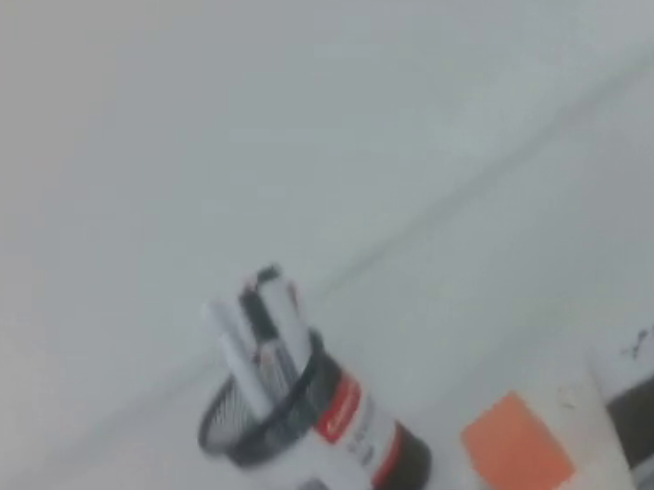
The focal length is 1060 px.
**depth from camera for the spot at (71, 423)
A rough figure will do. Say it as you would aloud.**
Ninety-nine centimetres

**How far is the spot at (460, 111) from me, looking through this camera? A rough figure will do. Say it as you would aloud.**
Eighty-three centimetres

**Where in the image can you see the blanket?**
Not found

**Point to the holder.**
(323, 457)

